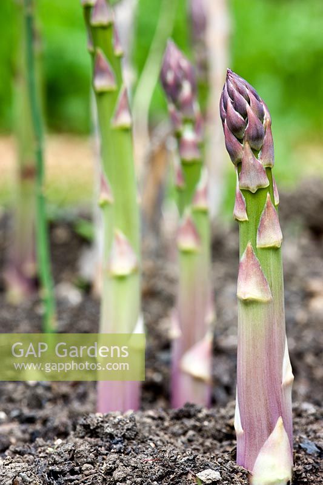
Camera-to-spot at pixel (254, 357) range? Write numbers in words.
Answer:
thirty-four centimetres
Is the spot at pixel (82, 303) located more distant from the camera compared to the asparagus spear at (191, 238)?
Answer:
yes
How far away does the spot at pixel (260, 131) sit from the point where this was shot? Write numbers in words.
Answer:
thirty-three centimetres
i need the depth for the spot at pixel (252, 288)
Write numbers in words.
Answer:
thirty-three centimetres
